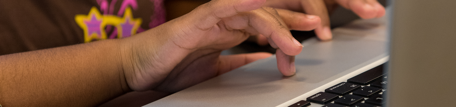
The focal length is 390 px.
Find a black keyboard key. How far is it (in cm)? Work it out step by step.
Pixel: (368, 76)
Endpoints: (347, 82), (382, 71)
Span in pixels = √((382 − 347)² + (82 − 71)²) = 37 px
Real span ≈ 2.3 cm
Depth = focal length × real span / span in pixels = 390 × 2.3 / 37 = 24.2 cm
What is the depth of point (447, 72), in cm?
14.0
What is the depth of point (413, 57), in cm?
13.8
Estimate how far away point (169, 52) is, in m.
0.283
